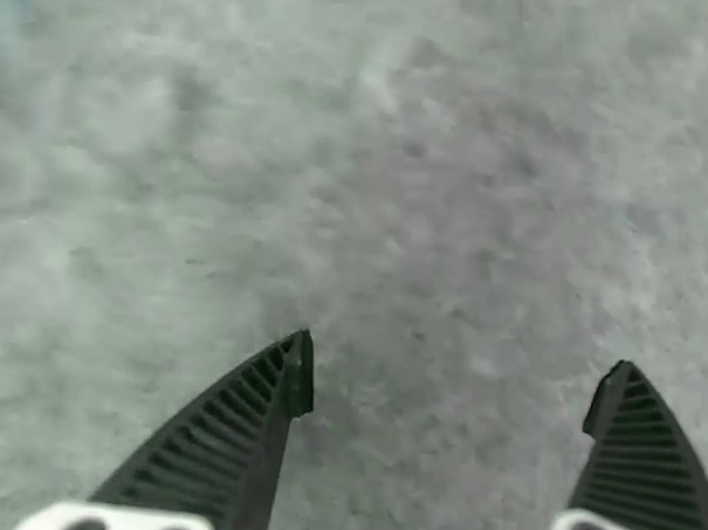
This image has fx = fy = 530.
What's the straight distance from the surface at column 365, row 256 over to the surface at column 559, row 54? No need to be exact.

around 8 cm

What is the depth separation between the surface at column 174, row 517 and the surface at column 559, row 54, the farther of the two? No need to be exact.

around 8 cm

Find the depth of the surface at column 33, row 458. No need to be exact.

around 13 cm

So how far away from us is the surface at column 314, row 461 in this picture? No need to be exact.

around 13 cm

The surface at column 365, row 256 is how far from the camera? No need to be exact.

around 14 cm

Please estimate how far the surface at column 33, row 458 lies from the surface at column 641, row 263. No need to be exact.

around 16 cm

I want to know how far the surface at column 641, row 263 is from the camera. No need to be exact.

around 15 cm

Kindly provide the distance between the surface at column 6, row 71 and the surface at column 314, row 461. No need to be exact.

around 12 cm

